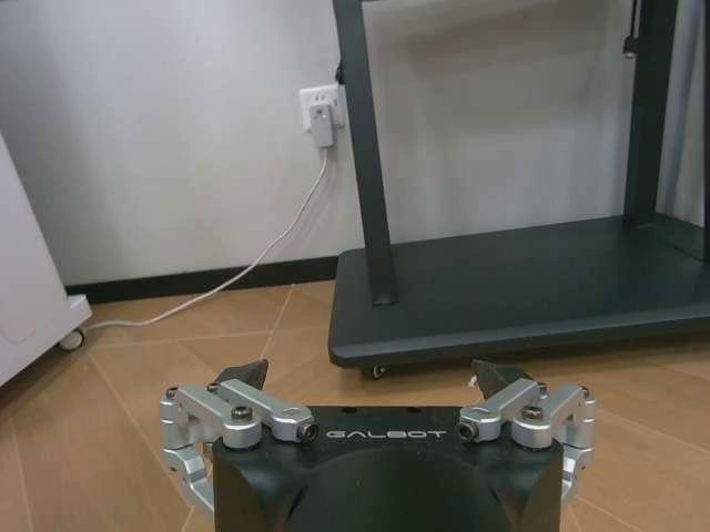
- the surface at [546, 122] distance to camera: 0.88m
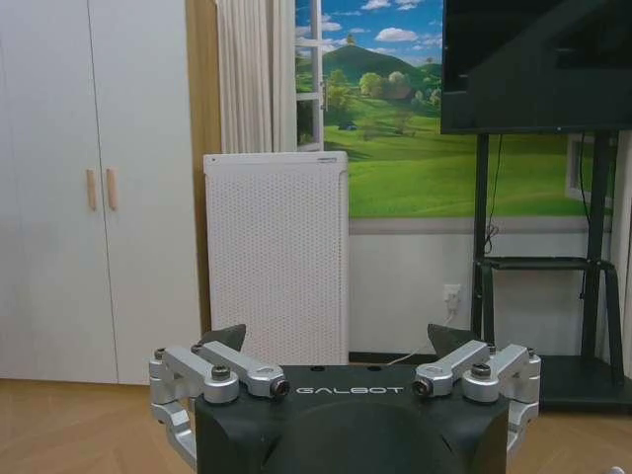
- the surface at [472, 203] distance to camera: 1.86m
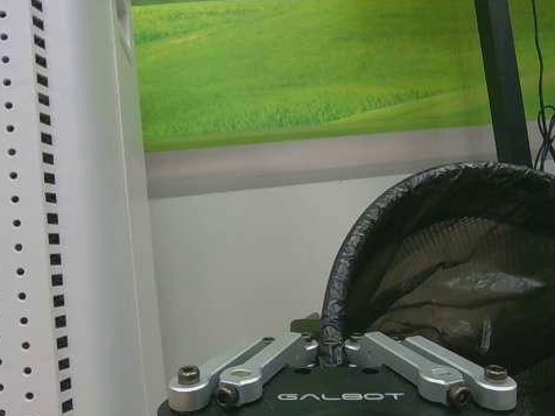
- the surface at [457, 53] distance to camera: 0.91m
